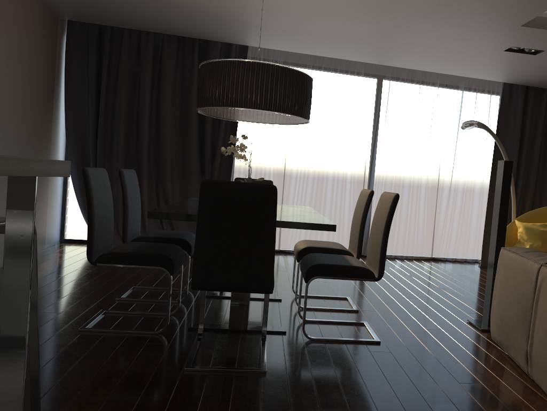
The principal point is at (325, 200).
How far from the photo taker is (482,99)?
22.2ft

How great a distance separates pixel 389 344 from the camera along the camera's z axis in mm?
2995

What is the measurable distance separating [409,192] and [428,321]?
3125mm

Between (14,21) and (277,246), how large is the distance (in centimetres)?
365

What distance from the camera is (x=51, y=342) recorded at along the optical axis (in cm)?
257

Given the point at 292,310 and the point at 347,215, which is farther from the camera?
the point at 347,215

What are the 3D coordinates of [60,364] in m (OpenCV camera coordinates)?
(-1.30, 0.80, 2.31)

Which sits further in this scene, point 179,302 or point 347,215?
point 347,215

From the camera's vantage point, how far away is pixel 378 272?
3.00 metres

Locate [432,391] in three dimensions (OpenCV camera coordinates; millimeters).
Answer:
(537, 955, 2358)

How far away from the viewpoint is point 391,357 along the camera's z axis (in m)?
2.77

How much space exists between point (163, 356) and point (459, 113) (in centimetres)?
533

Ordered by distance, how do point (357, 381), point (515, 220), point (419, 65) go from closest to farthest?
1. point (357, 381)
2. point (515, 220)
3. point (419, 65)

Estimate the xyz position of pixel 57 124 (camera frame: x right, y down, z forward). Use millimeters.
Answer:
(-3004, -850, 5274)

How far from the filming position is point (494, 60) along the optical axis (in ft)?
17.2

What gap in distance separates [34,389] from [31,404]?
6 centimetres

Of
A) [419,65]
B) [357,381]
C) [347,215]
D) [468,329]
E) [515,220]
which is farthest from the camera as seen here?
[347,215]

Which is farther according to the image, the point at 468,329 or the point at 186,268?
the point at 186,268

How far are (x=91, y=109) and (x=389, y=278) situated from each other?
3892mm

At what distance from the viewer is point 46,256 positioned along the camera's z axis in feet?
15.6

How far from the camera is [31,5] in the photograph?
14.4ft

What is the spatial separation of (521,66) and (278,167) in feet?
10.3

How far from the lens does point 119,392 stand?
208cm
